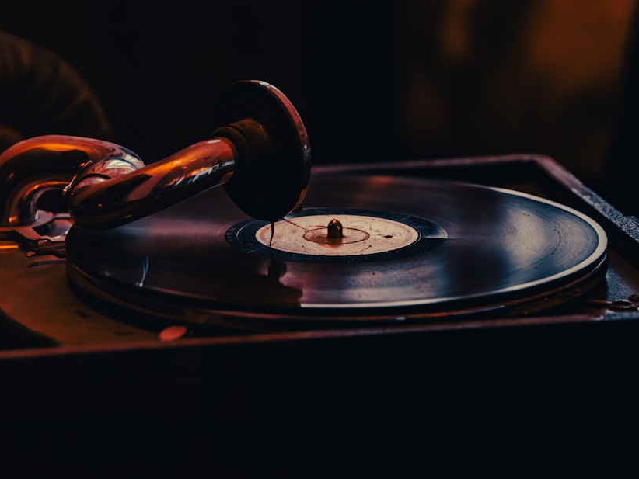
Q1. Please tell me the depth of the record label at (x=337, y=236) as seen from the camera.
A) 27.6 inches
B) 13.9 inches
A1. A

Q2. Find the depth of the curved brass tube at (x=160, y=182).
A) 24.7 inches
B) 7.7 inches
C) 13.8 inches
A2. A

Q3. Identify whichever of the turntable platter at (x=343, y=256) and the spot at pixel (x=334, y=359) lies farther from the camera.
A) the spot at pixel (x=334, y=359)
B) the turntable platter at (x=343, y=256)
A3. B

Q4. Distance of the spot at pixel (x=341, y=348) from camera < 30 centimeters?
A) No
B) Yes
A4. A

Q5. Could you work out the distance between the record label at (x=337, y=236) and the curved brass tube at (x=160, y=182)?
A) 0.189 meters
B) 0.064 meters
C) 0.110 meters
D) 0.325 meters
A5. C

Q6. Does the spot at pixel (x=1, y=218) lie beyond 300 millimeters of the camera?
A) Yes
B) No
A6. A

